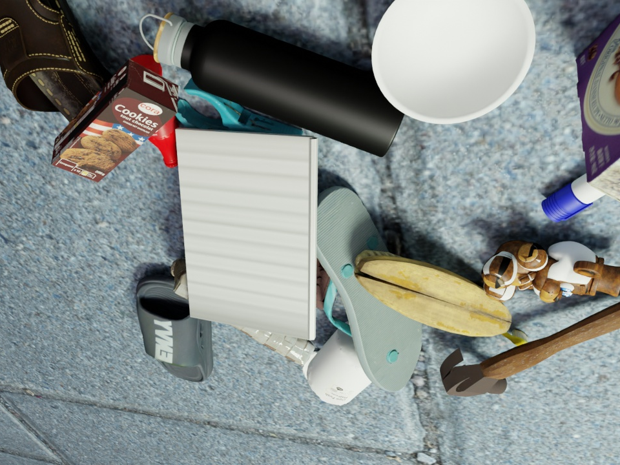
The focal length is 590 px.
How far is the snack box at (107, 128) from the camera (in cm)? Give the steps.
Opposite edges: (163, 77), (73, 173)
Physical size across the line of sight ≈ 12.2 cm
Size in pixels = √((163 − 73)² + (173 − 77)²) = 132 px
Distance from the camera = focal length × physical size ÷ size in pixels = 590 × 12.2 ÷ 132 = 54.5 cm
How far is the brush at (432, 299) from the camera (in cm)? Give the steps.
Opposite edges: (355, 267), (510, 324)
Physical size across the line of sight ≈ 17.2 cm
Size in pixels = √((510 − 355)² + (324 − 267)²) = 165 px
Distance from the camera = focal length × physical size ÷ size in pixels = 590 × 17.2 ÷ 165 = 61.5 cm
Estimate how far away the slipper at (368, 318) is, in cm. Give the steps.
Opposite edges: (326, 189), (407, 383)
Physical size across the line of sight ≈ 23.2 cm
Size in pixels = √((407 − 326)² + (383 − 189)²) = 210 px
Distance from the camera = focal length × physical size ÷ size in pixels = 590 × 23.2 ÷ 210 = 65.2 cm
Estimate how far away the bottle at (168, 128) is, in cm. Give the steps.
Opposite edges: (146, 54), (171, 167)
Physical size across the line of sight ≈ 11.6 cm
Size in pixels = √((171 − 146)² + (167 − 54)²) = 116 px
Distance from the camera = focal length × physical size ÷ size in pixels = 590 × 11.6 ÷ 116 = 59.0 cm
